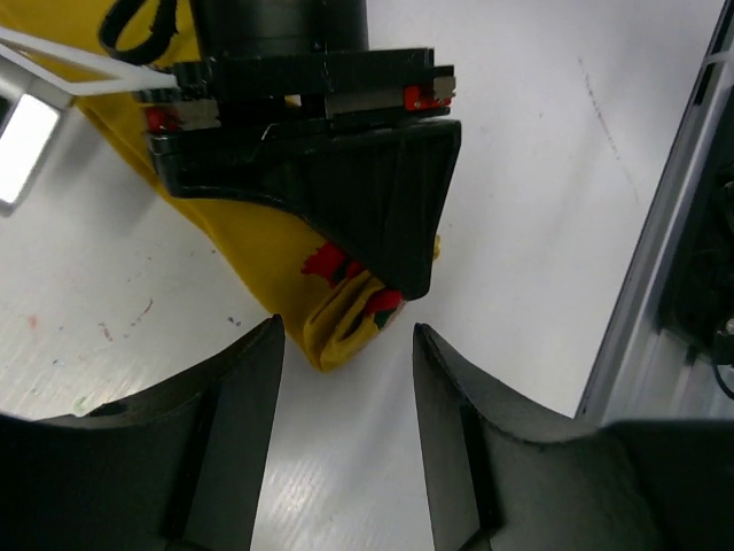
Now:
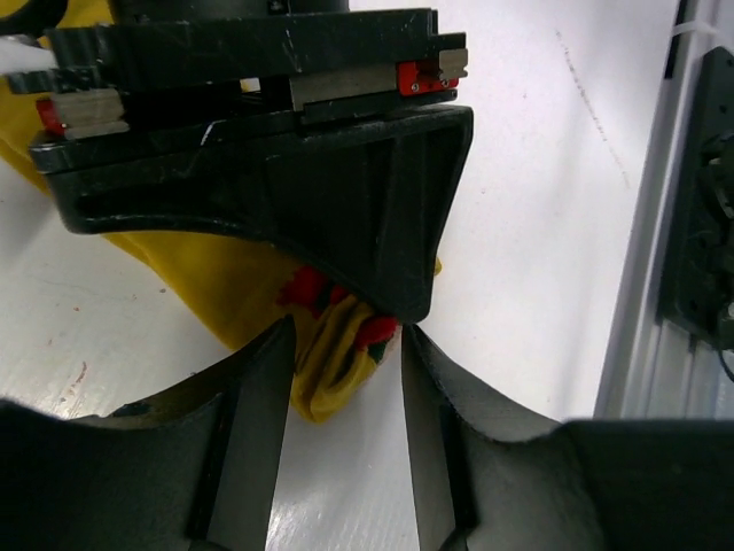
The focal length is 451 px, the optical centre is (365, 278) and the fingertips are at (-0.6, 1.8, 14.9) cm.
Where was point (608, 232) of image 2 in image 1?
[612, 242]
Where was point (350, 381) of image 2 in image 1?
[356, 338]
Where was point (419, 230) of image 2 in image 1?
[420, 218]
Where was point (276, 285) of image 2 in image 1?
[302, 257]
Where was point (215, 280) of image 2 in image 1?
[254, 247]
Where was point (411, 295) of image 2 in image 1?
[413, 274]
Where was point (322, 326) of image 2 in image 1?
[336, 294]
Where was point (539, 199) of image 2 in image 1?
[546, 205]
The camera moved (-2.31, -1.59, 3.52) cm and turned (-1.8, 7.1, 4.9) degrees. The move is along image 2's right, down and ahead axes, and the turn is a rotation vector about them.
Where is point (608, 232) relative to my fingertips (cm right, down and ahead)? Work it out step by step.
Match in image 1: (612, 242)
Lens distortion: small
With the camera's turn undone = (612, 242) rotated by (1.8, -7.1, -4.9) degrees = (540, 213)
Shift in x = 540 - 608 = -68 px
Pixels from centre = 540 - 365 = 175 px
Depth = (focal length × move right - pixels from centre × move ahead) / shift = (451 × (-2.31) - 175 × 3.52) / (-68) = (-1041.81 - 616) / (-68) = -1657.81 / (-68) = 24.4 cm
Right of the camera ≈ 13.3 cm
Down from the camera ≈ -2.5 cm
From the fingertips = (right, down, depth) - fingertips = (13.3, -2.5, 24.4) - (-0.6, 1.8, 14.9) = (13.9, -4.3, 9.5) cm
Between the fingers? no
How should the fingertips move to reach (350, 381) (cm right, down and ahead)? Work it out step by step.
Match in image 1: (356, 338)
Lens distortion: small
With the camera's turn undone = (356, 338) rotated by (1.8, -7.1, -4.9) degrees = (304, 327)
Shift in y = 327 - 381 = -54 px
Pixels from centre = 327 - 278 = 49 px
Depth = (focal length × move down - pixels from centre × move ahead) / shift = (451 × (-1.59) - 49 × 3.52) / (-54) = (-717.09 - 172.48) / (-54) = -889.57 / (-54) = 16.5 cm
Right of the camera = (x - centre x) × depth / focal length = (350 - 365) × 16.5 / 451 = -0.5 cm
Down from the camera = (y - centre y) × depth / focal length = (381 - 278) × 16.5 / 451 = 3.8 cm
From the fingertips = (right, down, depth) - fingertips = (-0.5, 3.8, 16.5) - (-0.6, 1.8, 14.9) = (0.1, 2.0, 1.6) cm
Between the fingers? no
